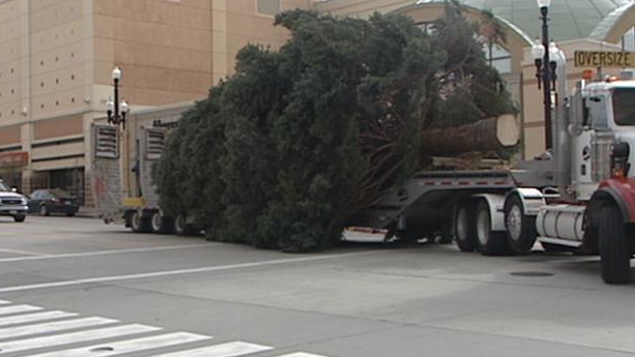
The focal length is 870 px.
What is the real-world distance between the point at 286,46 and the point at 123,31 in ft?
129

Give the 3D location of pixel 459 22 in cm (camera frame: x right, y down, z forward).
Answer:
(366, -404, 2245)

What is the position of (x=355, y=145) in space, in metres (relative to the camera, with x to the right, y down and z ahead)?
(0.92, -0.79, 20.79)

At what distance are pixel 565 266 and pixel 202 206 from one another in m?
11.9

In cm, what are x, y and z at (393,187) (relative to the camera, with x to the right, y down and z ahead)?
(187, 23, 2152)

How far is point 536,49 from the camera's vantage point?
944 inches

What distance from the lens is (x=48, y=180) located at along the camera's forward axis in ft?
205

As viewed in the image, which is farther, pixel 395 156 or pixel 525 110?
pixel 525 110

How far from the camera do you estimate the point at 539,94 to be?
1557 inches

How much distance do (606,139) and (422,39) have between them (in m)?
7.25

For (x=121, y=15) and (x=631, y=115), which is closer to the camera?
(x=631, y=115)

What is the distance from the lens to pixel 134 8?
59.5 metres

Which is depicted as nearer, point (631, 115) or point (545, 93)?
point (631, 115)

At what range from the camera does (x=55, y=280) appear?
1553 cm

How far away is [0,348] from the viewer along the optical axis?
9092mm

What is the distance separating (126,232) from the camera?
30501mm

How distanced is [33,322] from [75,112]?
49.4m

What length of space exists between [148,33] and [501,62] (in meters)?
27.4

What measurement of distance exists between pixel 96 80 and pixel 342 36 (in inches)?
1539

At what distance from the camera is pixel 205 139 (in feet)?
80.6

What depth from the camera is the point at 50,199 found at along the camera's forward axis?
49854 millimetres

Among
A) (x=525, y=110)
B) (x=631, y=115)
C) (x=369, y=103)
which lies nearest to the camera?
(x=631, y=115)

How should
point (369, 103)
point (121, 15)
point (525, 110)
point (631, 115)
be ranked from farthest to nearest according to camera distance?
point (121, 15) > point (525, 110) > point (369, 103) > point (631, 115)
